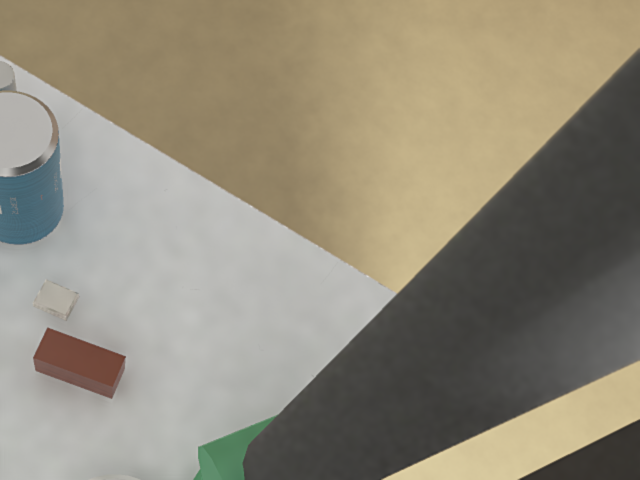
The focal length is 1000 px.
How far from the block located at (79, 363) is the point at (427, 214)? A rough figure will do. about 1.2m
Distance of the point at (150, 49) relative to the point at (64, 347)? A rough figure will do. about 1.3m
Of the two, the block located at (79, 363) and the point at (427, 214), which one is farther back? the point at (427, 214)
